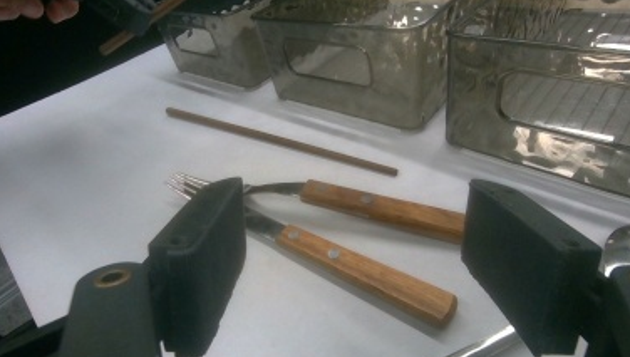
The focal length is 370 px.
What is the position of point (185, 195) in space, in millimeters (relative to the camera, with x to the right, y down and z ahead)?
(-89, 12, 253)

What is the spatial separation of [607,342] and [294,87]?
28.9 centimetres

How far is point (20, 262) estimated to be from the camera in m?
0.243

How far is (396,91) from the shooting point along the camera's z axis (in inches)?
9.79

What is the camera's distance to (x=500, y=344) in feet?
0.481

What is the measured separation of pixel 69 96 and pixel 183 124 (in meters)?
0.223

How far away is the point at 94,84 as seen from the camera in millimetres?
476

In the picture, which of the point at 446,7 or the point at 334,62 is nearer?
the point at 446,7

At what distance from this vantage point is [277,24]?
282 millimetres

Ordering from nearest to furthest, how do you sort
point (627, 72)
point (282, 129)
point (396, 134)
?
point (627, 72) < point (396, 134) < point (282, 129)

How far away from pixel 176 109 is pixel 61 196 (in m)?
0.130

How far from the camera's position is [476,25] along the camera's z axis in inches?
8.79

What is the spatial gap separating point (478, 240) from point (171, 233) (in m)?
0.074

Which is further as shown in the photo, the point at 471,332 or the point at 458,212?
the point at 458,212

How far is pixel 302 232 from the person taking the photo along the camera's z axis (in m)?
0.202

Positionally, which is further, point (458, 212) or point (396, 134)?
point (396, 134)

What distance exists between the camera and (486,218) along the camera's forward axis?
90 mm

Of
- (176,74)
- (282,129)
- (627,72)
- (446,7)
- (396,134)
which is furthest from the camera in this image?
(176,74)

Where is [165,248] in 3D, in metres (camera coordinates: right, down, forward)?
(-0.027, 0.012, 0.065)

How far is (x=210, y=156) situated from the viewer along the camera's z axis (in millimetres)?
296

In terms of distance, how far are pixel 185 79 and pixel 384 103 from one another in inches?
10.72

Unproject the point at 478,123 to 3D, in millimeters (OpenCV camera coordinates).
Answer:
(100, -34, 219)
